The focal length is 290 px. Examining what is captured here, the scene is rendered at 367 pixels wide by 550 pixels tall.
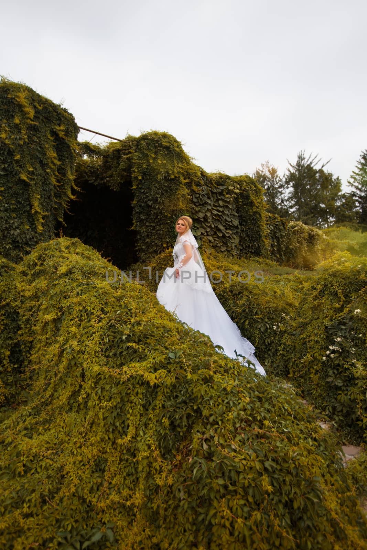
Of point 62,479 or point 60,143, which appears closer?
point 62,479

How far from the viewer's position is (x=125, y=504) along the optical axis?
1.81 m

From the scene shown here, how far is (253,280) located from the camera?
619 centimetres

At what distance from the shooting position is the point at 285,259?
14.2 meters

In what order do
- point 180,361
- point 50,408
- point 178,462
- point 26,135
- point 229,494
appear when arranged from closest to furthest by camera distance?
point 229,494, point 178,462, point 180,361, point 50,408, point 26,135

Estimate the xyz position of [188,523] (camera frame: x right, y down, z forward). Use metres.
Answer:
(0.03, 1.33, 1.53)

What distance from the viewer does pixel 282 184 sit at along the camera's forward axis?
114ft

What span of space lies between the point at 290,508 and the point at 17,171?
6.90 meters

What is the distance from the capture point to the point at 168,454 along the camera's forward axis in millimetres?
1862

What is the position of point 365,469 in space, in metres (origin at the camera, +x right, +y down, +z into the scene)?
(1.55, 1.65, 2.42)

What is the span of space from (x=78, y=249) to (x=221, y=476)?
4.57 m

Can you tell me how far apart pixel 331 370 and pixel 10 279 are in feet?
15.7

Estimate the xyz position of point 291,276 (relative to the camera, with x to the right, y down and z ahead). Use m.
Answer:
(3.13, 0.04, 8.24)

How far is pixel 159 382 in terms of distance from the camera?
206 centimetres

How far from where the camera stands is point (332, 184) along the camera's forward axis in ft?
106

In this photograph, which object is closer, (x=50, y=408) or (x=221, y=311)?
(x=50, y=408)

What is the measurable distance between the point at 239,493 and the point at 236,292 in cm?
418

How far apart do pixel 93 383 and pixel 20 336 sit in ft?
8.00

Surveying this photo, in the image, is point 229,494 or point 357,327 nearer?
point 229,494

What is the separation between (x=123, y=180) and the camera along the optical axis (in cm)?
927

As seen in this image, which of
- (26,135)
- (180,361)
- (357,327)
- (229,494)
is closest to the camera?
(229,494)

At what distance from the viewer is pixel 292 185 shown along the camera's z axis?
111 feet

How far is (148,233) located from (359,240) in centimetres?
658
